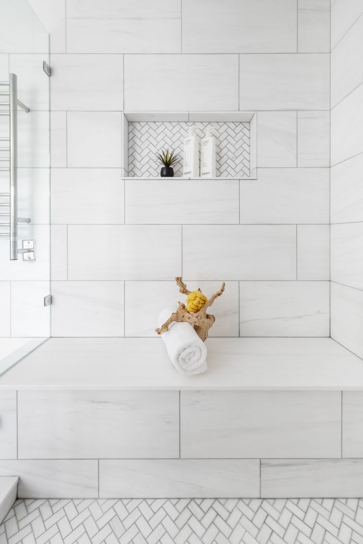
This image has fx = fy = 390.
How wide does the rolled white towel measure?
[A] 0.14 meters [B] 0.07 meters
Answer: [A]
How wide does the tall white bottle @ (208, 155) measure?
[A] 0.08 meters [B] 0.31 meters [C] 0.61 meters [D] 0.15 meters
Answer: [A]
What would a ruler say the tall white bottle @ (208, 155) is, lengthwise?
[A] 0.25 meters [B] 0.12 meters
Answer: [A]
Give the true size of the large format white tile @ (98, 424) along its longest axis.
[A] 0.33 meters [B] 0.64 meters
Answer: [B]
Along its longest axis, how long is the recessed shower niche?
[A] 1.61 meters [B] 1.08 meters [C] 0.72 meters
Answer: [C]
